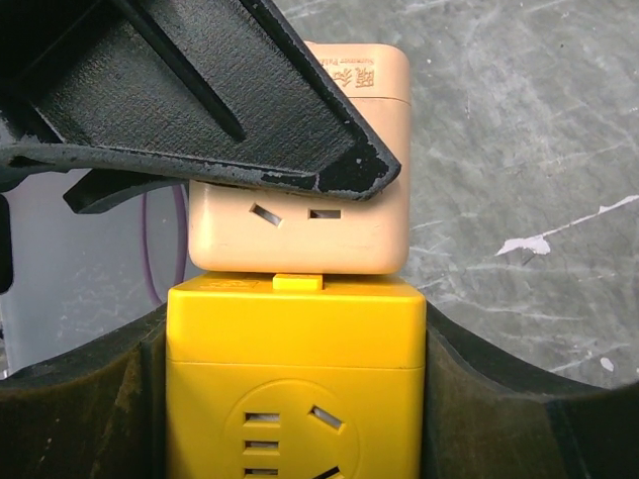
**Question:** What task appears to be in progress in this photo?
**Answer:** Handling or stacking plug adapters

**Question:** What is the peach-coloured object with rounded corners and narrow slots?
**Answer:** It appears to be a plug adapter with socket openings.

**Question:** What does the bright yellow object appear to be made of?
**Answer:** Hard, smooth plastic

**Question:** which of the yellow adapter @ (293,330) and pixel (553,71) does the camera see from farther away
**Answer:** Pixel (553,71) is farther.

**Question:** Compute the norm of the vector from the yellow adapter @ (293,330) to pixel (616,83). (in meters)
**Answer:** Estimated: 0.279 m.

